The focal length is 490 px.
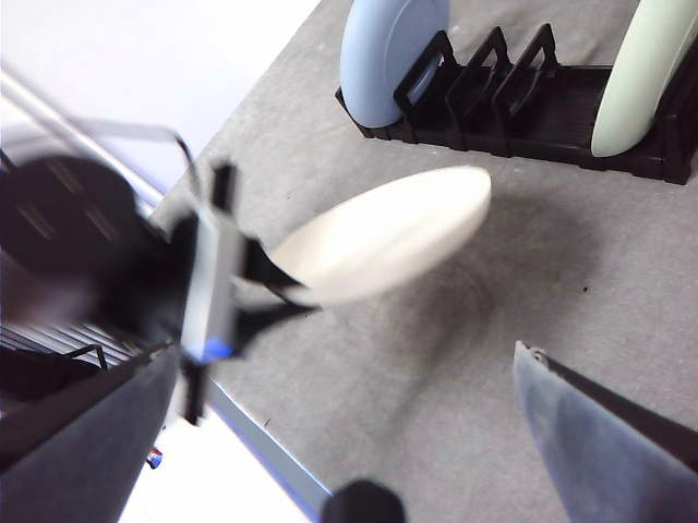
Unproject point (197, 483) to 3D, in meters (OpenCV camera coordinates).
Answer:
(-0.166, 0.232, 0.513)

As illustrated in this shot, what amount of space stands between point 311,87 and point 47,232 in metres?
0.692

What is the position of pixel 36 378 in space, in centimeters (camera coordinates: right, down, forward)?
(-30.4, 11.3, 46.8)

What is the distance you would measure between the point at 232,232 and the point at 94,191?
70 millimetres

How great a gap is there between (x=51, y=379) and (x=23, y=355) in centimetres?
3.5

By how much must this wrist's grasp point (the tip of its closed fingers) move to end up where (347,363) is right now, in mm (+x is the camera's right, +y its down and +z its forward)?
(-10, 78, 358)

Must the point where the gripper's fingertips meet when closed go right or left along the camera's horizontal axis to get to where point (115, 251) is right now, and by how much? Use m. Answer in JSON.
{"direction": "left", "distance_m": 0.118}

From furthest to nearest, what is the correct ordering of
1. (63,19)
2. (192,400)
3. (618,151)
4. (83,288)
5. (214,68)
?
(214,68), (63,19), (618,151), (192,400), (83,288)

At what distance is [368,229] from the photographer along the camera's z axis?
0.403 meters

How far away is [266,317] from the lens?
317 millimetres

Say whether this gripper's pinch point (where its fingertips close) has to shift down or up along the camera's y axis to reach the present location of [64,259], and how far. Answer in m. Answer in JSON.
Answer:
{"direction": "up", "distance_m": 0.026}

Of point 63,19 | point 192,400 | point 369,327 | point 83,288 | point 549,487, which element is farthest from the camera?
point 63,19

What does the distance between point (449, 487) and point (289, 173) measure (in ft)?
1.661

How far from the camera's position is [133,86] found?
1.278 meters

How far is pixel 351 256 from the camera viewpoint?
38.2cm

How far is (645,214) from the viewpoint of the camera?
1.342 feet

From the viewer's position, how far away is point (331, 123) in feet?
2.473

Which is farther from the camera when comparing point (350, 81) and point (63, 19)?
point (63, 19)

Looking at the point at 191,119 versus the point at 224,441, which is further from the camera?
the point at 191,119

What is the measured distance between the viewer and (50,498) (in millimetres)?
81

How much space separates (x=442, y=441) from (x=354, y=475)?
8.4 cm

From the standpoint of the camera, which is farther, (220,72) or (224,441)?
(220,72)

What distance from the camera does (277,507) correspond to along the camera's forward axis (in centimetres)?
44.7

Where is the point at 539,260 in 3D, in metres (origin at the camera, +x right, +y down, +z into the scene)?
(0.161, 0.001, 0.438)

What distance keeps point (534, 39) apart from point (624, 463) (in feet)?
1.567

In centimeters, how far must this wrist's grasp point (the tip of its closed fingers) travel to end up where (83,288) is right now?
16.5

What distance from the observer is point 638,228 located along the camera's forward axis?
1.331 feet
